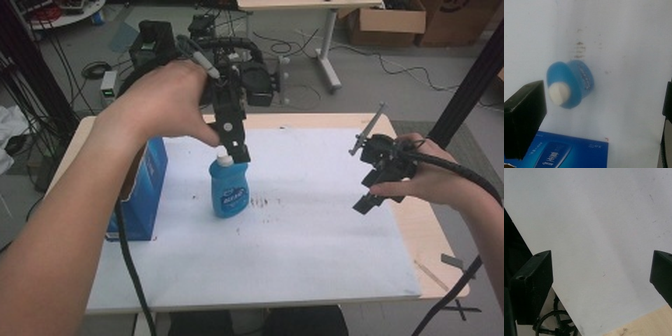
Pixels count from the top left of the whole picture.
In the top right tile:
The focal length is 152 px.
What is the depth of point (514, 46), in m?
0.434
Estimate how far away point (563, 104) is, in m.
0.228
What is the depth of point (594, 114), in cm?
42.3
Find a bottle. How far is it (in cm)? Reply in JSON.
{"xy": [575, 82], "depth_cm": 25.4}
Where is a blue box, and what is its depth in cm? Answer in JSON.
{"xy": [556, 154], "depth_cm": 36.1}
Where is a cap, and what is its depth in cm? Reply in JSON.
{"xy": [558, 93], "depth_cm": 22.1}
